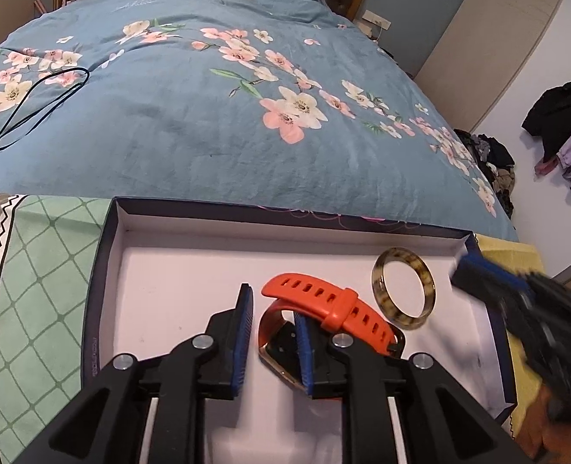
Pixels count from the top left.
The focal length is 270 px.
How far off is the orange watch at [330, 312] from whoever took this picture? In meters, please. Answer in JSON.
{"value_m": 0.090}

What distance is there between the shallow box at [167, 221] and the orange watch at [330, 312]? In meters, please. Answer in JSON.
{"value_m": 0.097}

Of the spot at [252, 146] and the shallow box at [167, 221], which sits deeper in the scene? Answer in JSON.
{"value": "spot at [252, 146]"}

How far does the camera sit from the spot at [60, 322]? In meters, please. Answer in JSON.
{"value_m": 0.095}

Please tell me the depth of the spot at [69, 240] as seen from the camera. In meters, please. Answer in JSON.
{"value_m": 0.118}

